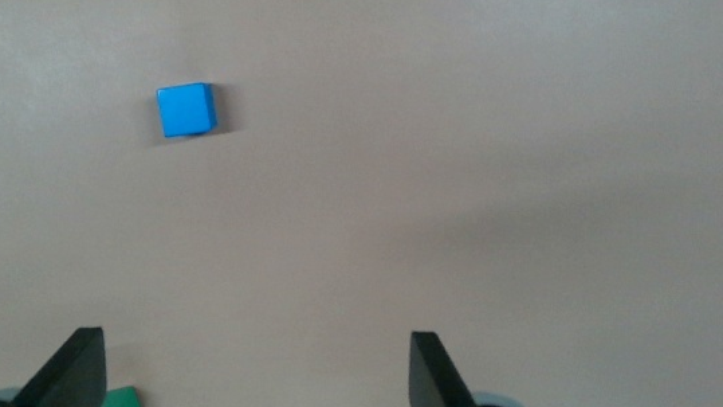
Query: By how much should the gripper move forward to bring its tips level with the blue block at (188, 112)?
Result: 14.5 in
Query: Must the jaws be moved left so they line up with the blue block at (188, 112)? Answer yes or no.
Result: yes
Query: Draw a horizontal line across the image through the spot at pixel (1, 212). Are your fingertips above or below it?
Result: below
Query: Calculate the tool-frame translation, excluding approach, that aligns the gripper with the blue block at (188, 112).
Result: left by 3.7 in and up by 2.4 in
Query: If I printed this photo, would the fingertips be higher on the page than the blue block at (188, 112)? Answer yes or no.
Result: no
